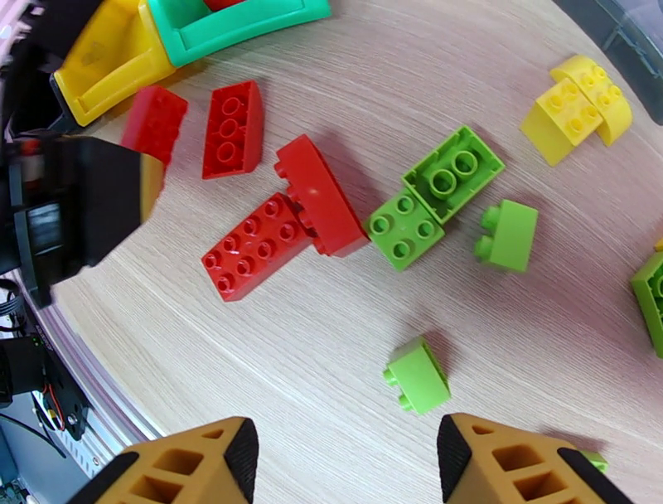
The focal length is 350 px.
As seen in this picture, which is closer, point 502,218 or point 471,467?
point 471,467

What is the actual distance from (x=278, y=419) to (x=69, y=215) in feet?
0.555

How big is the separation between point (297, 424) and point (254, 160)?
166 mm

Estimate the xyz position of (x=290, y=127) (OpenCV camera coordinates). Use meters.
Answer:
(-0.033, -0.086, 0.211)

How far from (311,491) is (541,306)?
7.47 inches

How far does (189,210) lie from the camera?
224mm

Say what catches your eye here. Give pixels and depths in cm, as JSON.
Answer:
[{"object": "lone green brick", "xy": [418, 375], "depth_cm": 15.8}]

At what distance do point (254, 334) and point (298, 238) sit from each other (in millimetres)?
69

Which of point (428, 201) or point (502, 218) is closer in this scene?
point (502, 218)

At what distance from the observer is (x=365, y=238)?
0.571ft

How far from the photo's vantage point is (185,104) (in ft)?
0.608

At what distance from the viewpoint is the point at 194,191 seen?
0.224 meters

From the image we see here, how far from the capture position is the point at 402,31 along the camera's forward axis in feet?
0.651

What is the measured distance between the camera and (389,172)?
197 millimetres

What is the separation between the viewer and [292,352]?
204 millimetres

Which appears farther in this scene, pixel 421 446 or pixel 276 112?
pixel 276 112

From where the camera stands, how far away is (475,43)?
7.39 inches

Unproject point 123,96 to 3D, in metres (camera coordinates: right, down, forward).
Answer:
(-0.180, -0.135, 0.215)
